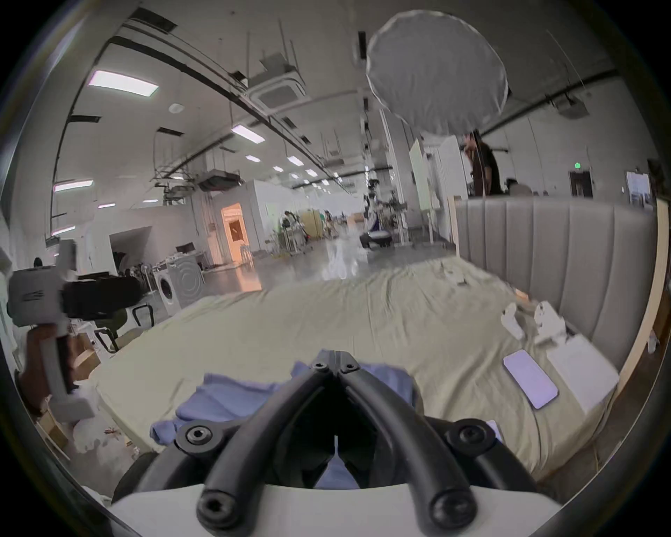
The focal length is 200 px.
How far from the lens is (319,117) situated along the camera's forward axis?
6189 mm

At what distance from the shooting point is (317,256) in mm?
4929

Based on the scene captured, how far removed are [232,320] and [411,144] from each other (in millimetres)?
6526

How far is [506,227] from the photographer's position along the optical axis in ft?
1.945

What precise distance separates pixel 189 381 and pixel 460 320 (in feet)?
2.912

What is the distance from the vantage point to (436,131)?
99.3 cm

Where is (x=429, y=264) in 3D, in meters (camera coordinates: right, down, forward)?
(0.559, -0.027, 1.102)

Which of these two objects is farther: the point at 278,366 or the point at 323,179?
the point at 323,179

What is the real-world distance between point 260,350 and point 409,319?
511 mm

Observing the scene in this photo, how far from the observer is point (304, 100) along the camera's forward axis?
288.0 cm

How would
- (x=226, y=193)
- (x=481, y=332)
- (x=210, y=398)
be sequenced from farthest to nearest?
(x=226, y=193), (x=481, y=332), (x=210, y=398)

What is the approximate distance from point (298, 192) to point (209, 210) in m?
3.800

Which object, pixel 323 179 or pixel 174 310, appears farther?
pixel 323 179

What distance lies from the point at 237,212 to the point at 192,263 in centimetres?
533.9

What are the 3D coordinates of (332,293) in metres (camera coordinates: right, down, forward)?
(-0.017, 0.126, 0.997)

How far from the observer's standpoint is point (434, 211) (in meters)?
4.011

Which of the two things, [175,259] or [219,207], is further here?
[219,207]

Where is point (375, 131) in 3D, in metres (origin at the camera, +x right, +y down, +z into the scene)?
(1.508, -5.218, 6.278)

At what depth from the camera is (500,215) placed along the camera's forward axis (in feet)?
2.025

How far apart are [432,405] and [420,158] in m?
4.335

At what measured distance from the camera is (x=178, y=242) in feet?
19.545

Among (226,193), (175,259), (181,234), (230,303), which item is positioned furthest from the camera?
(226,193)

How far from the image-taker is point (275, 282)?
344.1 cm
